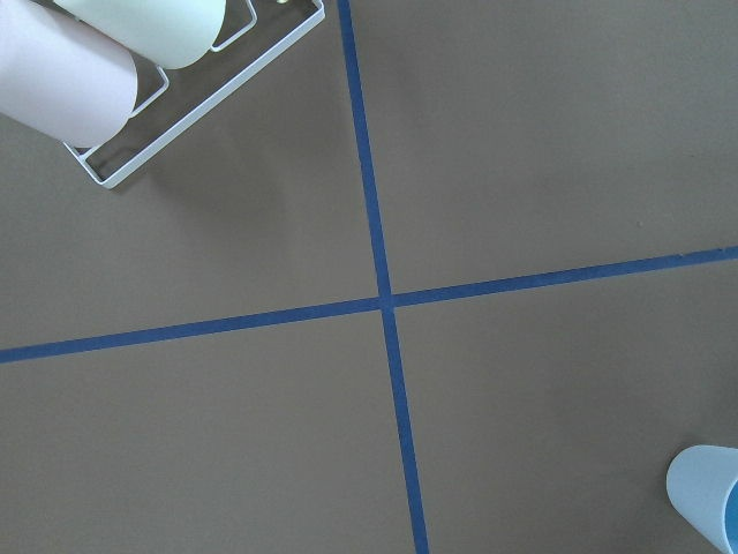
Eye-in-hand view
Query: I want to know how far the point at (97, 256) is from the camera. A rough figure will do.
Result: 42 cm
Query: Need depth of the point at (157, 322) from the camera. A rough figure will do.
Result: 42 cm
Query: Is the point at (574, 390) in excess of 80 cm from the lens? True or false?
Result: false
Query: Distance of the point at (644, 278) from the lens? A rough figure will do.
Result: 42 cm
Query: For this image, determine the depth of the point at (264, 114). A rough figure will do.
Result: 43 cm
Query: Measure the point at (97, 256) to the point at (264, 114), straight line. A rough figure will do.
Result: 17 cm
